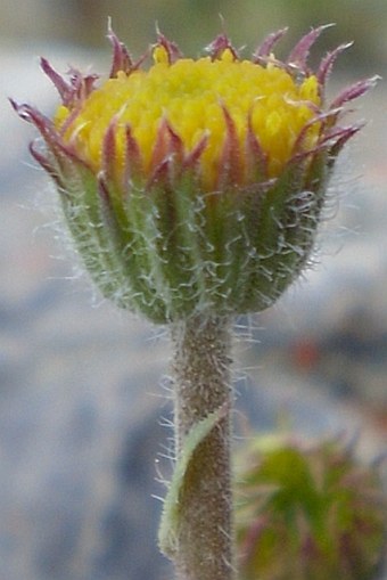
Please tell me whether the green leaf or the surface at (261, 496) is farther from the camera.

the surface at (261, 496)

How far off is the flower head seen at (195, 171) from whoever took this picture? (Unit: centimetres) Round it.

roughly 7 centimeters

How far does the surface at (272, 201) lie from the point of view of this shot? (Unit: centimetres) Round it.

roughly 7 centimeters

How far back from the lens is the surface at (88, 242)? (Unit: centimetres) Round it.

roughly 7 centimeters

